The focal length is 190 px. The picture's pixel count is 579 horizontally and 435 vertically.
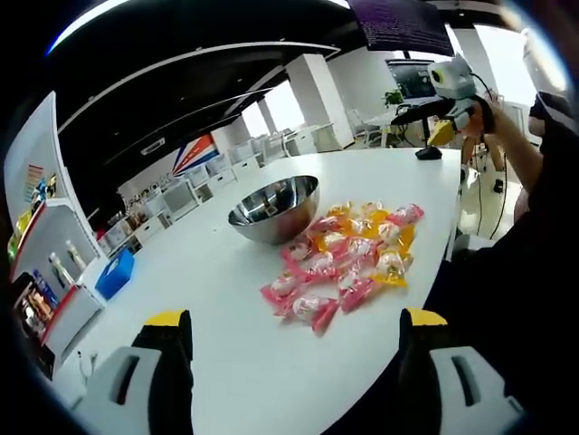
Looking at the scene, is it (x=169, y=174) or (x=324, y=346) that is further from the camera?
(x=169, y=174)

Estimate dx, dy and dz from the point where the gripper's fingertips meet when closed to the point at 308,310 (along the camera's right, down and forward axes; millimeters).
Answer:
(17, 59, 89)

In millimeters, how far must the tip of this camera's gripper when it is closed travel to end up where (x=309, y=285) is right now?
144

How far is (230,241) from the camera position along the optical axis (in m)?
0.49

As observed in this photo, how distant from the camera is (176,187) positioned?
77.86 inches

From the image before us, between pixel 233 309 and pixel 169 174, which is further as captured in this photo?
pixel 169 174

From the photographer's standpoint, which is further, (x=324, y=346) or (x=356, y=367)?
(x=324, y=346)

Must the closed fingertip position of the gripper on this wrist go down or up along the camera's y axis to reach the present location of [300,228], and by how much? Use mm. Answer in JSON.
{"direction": "up", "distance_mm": 35}

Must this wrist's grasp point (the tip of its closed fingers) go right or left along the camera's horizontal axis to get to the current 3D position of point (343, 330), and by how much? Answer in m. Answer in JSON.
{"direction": "right", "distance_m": 0.057}

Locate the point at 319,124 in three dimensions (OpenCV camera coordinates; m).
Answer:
(0.542, -2.203, 3.983)

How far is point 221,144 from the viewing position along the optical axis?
20.685 ft

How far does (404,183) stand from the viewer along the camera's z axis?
1.374ft

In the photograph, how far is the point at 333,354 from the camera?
0.17 metres

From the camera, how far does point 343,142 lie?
401.4 cm

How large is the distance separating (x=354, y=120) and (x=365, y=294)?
484.1 centimetres

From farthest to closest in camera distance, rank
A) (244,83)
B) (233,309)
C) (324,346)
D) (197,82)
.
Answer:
(244,83)
(197,82)
(233,309)
(324,346)

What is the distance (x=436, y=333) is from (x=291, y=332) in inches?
7.36

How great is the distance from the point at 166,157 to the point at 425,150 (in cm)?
833.9

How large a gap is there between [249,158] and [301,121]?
316.9cm

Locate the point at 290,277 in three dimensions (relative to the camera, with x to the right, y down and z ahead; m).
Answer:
(-0.008, 0.084, 0.271)

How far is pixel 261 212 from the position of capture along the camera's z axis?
1.390ft

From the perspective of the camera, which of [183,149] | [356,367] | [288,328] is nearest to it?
[356,367]

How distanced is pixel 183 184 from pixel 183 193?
11.5cm

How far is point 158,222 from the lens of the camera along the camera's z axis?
191.1 centimetres

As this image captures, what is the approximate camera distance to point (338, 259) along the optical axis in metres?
0.28

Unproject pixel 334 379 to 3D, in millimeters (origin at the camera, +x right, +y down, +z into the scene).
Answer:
(38, 160, 140)

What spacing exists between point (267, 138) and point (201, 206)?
200.5 centimetres
